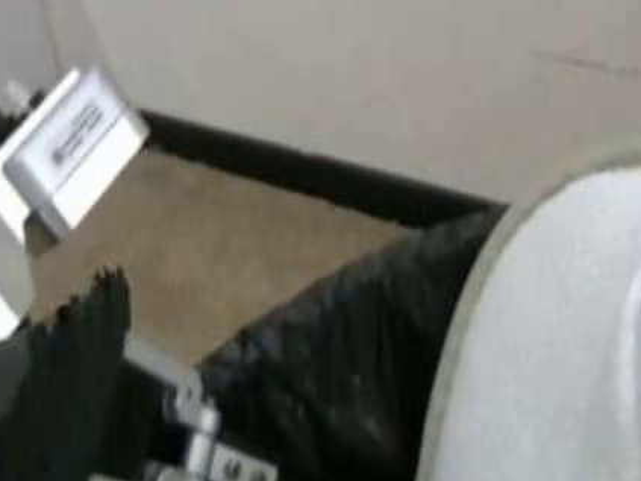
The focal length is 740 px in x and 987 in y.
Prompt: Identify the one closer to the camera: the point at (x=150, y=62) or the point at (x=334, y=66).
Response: point at (x=334, y=66)

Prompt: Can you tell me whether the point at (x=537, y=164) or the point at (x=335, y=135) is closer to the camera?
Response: point at (x=537, y=164)

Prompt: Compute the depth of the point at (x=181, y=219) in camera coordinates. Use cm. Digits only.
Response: 103.9

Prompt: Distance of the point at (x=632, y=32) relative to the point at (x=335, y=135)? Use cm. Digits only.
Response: 39.1

